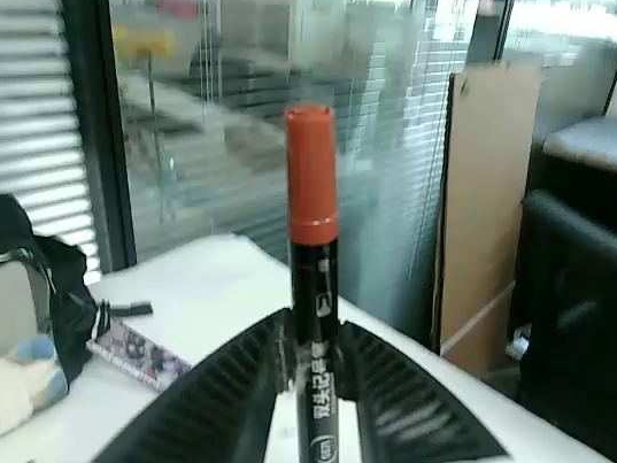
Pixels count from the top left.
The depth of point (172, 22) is 68.3 cm.
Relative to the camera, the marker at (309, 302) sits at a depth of 12.5 cm.
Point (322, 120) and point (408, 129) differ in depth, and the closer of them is point (322, 120).
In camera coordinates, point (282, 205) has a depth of 92.1 cm.
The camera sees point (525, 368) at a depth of 71.7 cm.
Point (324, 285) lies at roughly 12.3 cm from the camera.
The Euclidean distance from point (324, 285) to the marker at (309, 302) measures 0.6 cm.
